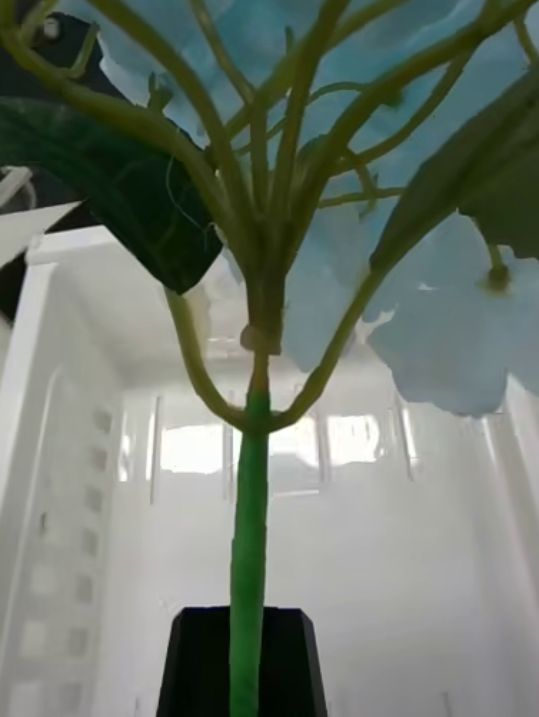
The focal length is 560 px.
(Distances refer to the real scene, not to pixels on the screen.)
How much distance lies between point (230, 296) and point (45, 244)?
116 mm

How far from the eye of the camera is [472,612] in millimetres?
302

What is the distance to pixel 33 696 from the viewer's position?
260 millimetres

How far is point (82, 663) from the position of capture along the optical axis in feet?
0.981

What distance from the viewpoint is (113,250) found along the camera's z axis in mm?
311

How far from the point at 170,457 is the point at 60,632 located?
11.9 cm

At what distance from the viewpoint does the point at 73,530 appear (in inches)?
12.12

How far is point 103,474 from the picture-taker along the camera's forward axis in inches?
13.78

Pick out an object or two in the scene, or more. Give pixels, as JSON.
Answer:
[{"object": "blue flower", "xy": [336, 100]}]

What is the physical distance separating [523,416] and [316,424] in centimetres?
12.2

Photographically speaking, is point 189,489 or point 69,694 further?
point 189,489

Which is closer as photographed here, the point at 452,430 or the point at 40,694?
the point at 40,694

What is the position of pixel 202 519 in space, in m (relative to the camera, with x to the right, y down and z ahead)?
(-0.041, 0.098, 0.343)

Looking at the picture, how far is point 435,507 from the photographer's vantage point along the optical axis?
331 mm

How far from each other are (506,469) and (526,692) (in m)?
0.110

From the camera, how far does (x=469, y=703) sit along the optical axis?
28.3 centimetres

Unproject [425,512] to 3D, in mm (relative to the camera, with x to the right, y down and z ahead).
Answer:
(90, 89, 330)
